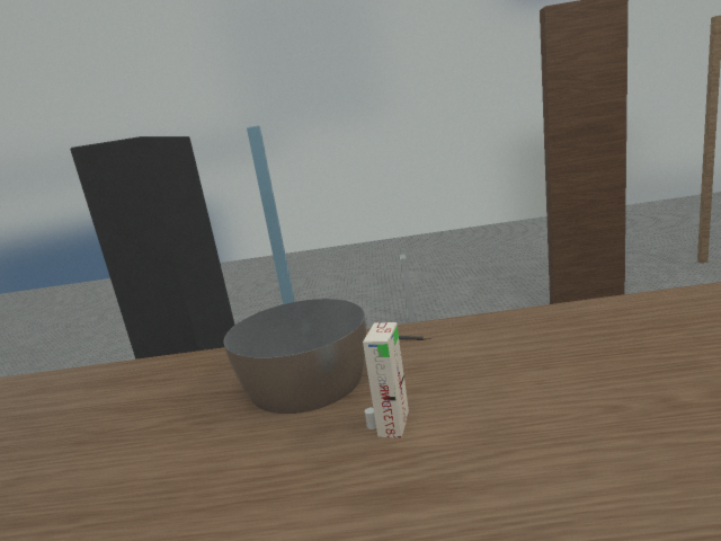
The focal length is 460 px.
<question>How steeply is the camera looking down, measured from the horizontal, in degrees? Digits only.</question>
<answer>16</answer>
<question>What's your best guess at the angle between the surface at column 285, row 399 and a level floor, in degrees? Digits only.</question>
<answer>75</answer>
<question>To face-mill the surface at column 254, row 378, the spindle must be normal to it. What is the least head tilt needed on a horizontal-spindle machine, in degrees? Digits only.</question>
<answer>9</answer>
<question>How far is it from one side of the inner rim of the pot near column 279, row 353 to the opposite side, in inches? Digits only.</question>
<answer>9</answer>
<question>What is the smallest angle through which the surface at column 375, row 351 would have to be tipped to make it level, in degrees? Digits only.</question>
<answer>90</answer>
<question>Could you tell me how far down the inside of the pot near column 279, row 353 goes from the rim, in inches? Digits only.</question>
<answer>4</answer>
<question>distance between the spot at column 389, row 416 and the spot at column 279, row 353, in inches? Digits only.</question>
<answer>13</answer>
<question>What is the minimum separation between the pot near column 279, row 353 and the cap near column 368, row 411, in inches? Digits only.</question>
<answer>3</answer>
